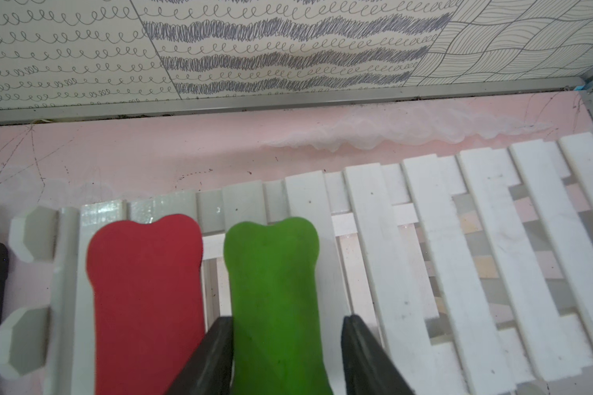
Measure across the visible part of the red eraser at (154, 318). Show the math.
True size ~ 3.6 cm
Endpoints: (95, 320), (203, 317)
Size in the image = sqrt((203 - 95)**2 + (320 - 317)**2) = 108 px
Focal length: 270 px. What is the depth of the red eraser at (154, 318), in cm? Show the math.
Distance from the camera = focal length * true size / size in the image = 270 * 3.6 / 108 = 9.0 cm
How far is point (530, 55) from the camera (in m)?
0.46
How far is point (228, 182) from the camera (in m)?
0.42
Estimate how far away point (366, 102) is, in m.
0.49
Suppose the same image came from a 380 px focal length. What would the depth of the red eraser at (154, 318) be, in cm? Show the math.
Distance from the camera = focal length * true size / size in the image = 380 * 3.6 / 108 = 12.7 cm
